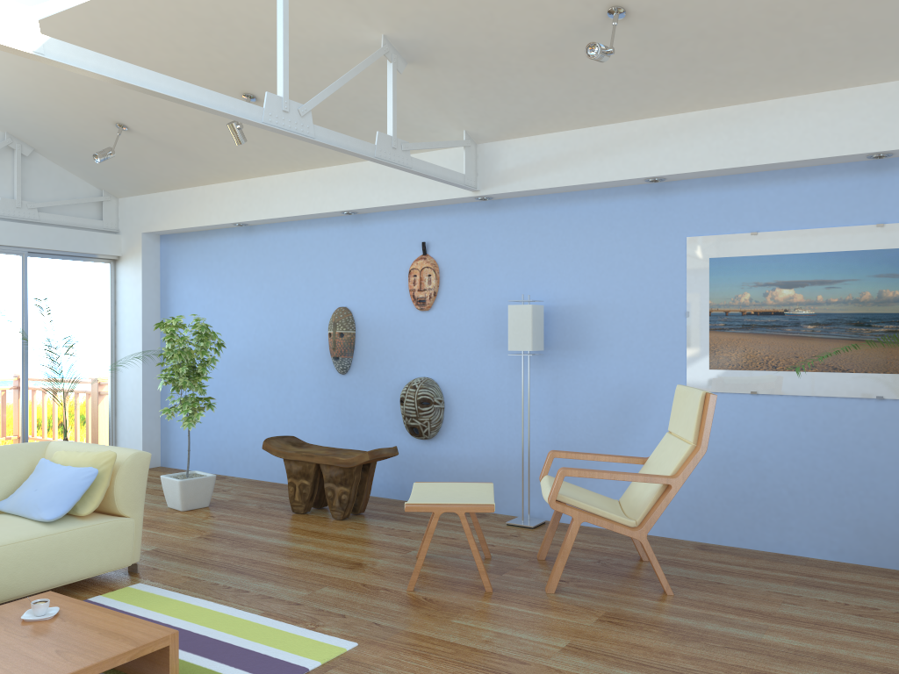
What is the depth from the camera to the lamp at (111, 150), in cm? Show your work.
Edges: (125, 125), (96, 163)
Real size parallel to the image plane ≈ 37.1 cm
Size in the image = √((125 − 96)² + (163 − 125)²) = 48 px
Focal length ≈ 780 px
Depth = focal length × real size / size in the image = 780 × 37.1 / 48 = 602.9 cm
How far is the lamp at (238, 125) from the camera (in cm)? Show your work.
Edges: (247, 92), (236, 145)
Real size parallel to the image plane ≈ 36.4 cm
Size in the image = √((247 − 236)² + (145 − 92)²) = 54 px
Depth = focal length × real size / size in the image = 780 × 36.4 / 54 = 525.8 cm
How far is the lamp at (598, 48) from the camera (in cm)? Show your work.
Edges: (623, 8), (592, 60)
Real size parallel to the image plane ≈ 29.8 cm
Size in the image = √((623 − 592)² + (60 − 8)²) = 61 px
Depth = focal length × real size / size in the image = 780 × 29.8 / 61 = 381.0 cm
